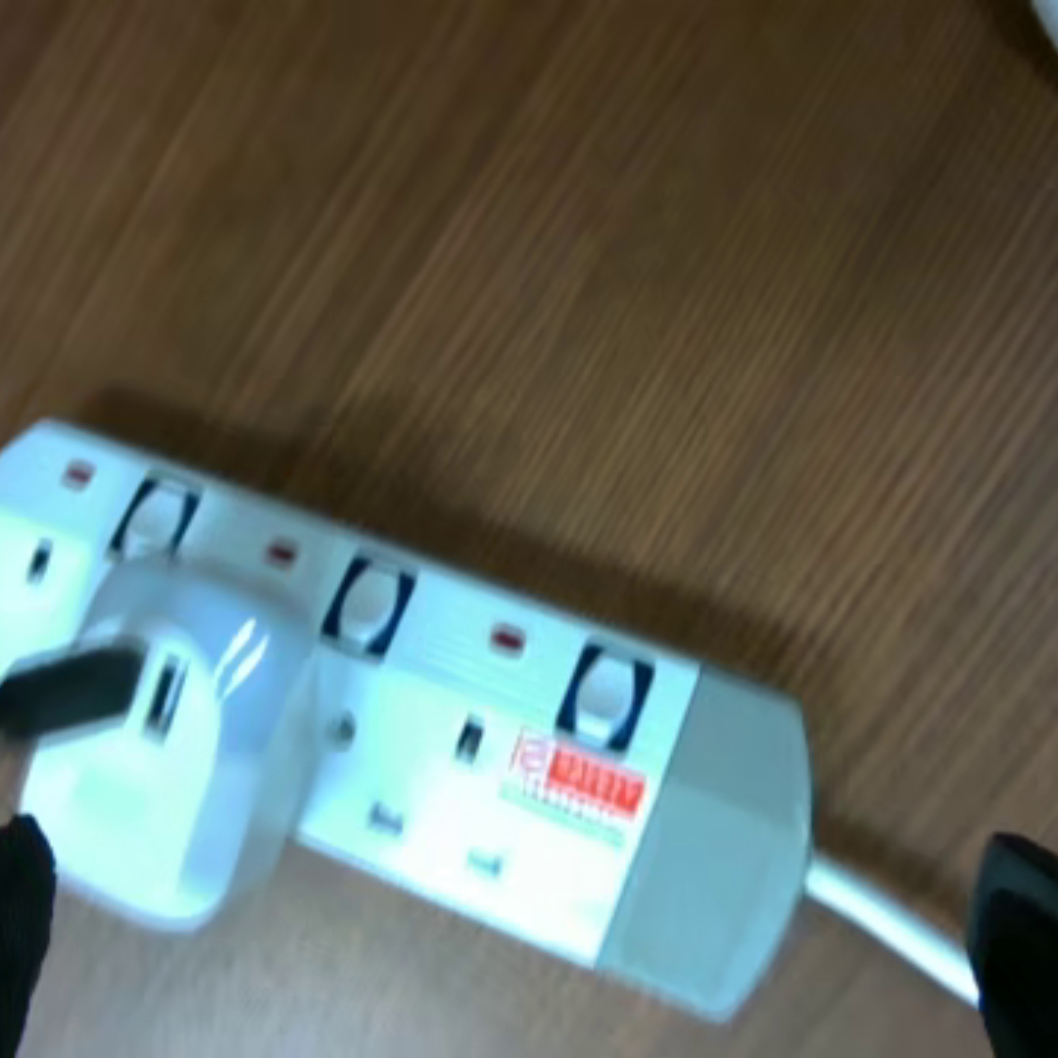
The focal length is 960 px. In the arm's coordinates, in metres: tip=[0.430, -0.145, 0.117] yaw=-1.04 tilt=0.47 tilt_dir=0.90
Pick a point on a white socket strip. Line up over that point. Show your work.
White socket strip: at (562, 777)
Where the gripper would land: (602, 702)
Offset right in the image ≈ -0.008 m
Offset up in the image ≈ -0.015 m
Image right, in the arm's axes = (cos(yaw), sin(yaw)) = (cos(-1.04), sin(-1.04)) = (0.506, -0.862)
Image up, in the arm's axes = (-sin(yaw), cos(yaw)) = (0.862, 0.506)
Move = offset right × image right + offset up × image up = -0.008 × (0.506, -0.862) + (-0.015) × (0.862, 0.506) = (-0.017, -0.001) m
Goal = tip + move = (0.430, -0.145) + (-0.017, -0.001) = (0.413, -0.146) m
Length of the move = √((-0.017)² + (-0.001)²) = 0.017 m
Lined up to begin with (within 0.02 m)? 0.017 < 0.02, so yes
